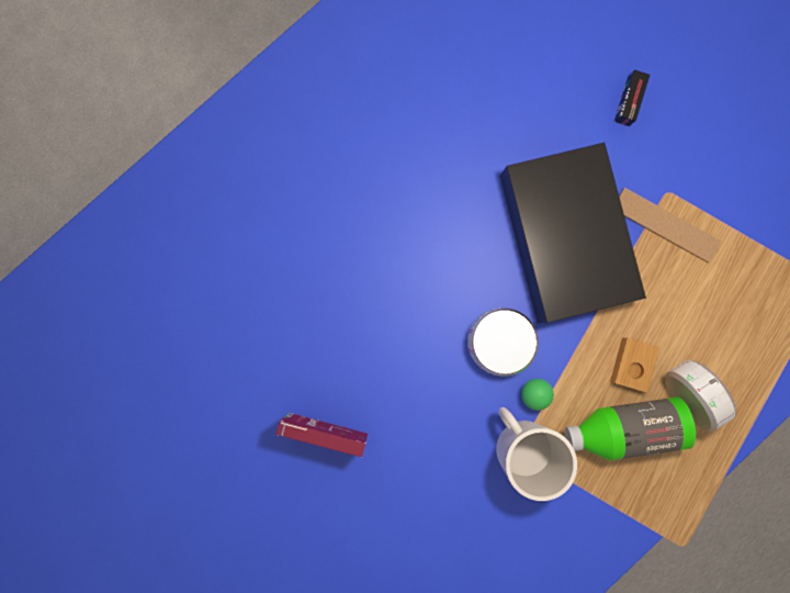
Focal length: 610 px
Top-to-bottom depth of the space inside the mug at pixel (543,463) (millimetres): 84 mm
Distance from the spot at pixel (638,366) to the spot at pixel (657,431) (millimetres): 92 mm
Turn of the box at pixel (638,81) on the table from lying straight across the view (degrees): 72 degrees
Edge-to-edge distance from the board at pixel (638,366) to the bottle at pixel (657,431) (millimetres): 10 mm
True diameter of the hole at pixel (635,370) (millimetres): 21 mm
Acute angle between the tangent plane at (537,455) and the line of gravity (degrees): 90 degrees
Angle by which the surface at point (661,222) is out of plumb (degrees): 90 degrees
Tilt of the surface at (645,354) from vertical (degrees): 90 degrees
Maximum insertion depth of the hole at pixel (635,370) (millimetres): 10 mm
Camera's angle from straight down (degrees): 3 degrees
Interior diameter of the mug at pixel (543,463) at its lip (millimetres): 73 mm
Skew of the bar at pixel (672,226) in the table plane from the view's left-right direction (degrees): 29 degrees
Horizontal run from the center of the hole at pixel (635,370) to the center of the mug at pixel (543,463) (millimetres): 171 mm
